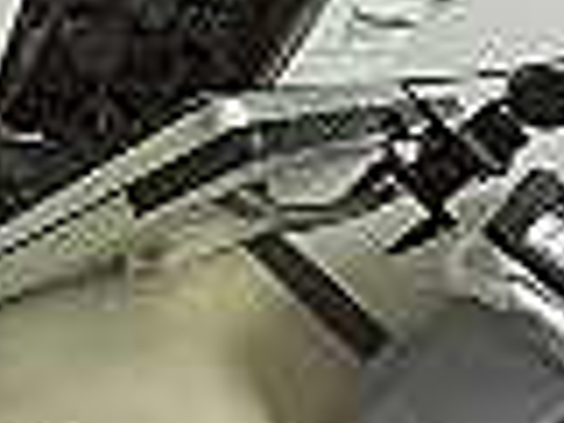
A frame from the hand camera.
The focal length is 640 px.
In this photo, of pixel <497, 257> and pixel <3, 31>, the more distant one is pixel <497, 257>.
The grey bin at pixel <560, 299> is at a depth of 94.4cm.
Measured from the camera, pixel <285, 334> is 166.8cm away.
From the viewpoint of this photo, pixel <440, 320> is 106.5cm away.
